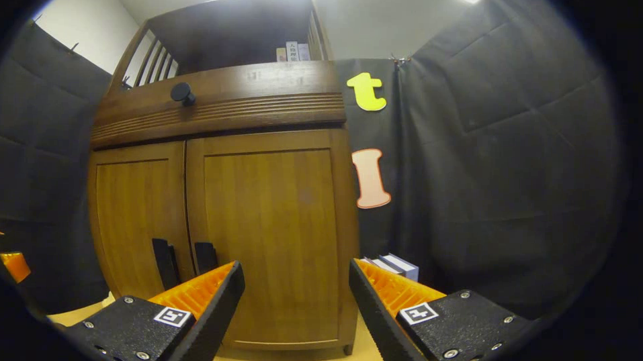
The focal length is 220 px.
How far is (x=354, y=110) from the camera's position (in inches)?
40.45

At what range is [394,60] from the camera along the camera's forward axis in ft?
3.110

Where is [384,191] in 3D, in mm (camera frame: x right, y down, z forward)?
(304, 62, 1003)

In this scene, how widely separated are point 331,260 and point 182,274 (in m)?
0.268

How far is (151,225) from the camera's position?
0.293m

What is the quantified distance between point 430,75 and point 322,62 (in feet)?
2.132

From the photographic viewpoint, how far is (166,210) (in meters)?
0.302

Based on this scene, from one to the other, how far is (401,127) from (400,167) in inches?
8.30

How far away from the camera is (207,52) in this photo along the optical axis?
691 mm

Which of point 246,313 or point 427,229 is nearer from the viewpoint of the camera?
point 246,313

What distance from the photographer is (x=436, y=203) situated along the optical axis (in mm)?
736

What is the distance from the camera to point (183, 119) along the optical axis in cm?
31.6

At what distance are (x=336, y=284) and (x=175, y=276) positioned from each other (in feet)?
0.901

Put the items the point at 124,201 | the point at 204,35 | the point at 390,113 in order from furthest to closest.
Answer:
the point at 390,113
the point at 204,35
the point at 124,201

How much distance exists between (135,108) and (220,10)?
535mm

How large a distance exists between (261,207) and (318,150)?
13.8 centimetres

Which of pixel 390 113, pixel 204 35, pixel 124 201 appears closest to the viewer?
pixel 124 201

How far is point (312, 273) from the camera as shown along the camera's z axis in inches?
13.14

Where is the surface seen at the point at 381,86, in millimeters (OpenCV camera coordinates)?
(337, -559, 1017)

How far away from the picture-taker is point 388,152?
0.984m

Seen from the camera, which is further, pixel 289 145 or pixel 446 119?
pixel 446 119

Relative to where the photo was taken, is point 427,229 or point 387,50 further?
point 387,50

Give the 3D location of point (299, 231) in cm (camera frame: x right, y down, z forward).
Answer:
(-3.3, 9.4, 33.5)
